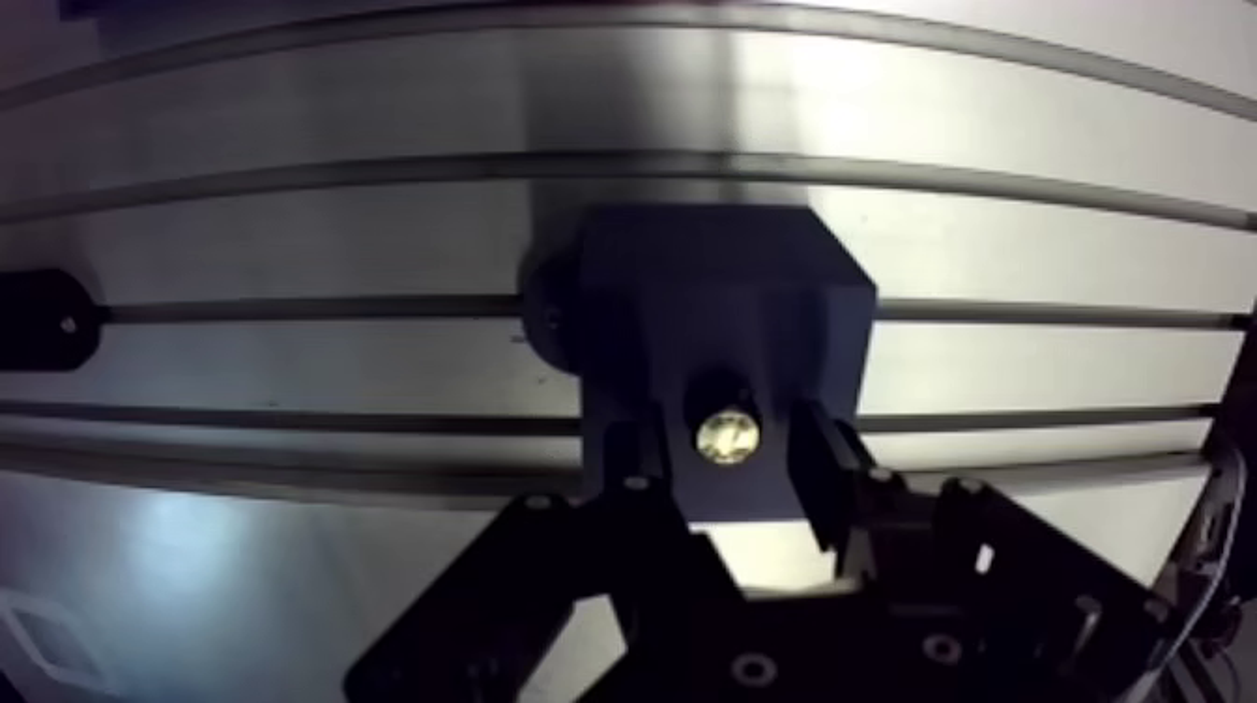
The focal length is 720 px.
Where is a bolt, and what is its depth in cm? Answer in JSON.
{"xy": [726, 438], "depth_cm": 17.7}
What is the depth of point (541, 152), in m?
0.223
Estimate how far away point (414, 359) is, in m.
0.259
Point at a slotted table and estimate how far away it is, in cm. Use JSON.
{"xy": [971, 133], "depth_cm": 21.3}
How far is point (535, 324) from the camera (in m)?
0.239
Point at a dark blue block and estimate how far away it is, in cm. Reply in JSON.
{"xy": [721, 309], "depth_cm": 17.0}
